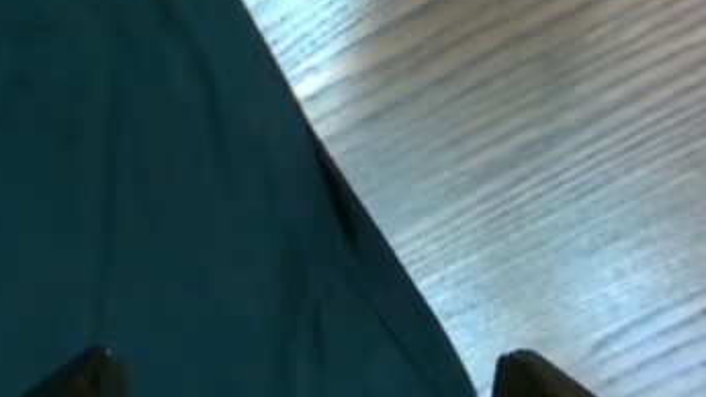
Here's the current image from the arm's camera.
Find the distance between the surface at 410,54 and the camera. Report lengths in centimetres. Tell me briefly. The camera is 25.1 centimetres from the surface at 410,54.
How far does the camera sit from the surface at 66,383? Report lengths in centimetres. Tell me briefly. The surface at 66,383 sits about 7.8 centimetres away.
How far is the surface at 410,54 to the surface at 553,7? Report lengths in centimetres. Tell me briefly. Looks like 5.4 centimetres.
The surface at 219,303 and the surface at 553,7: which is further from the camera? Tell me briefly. The surface at 219,303 is the more distant one.
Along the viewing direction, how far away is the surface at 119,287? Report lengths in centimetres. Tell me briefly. I'd estimate 30.3 centimetres.
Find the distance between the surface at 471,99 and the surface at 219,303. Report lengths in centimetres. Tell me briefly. 14.3 centimetres or so.
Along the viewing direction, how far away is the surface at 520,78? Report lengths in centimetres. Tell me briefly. 25.2 centimetres from the camera.
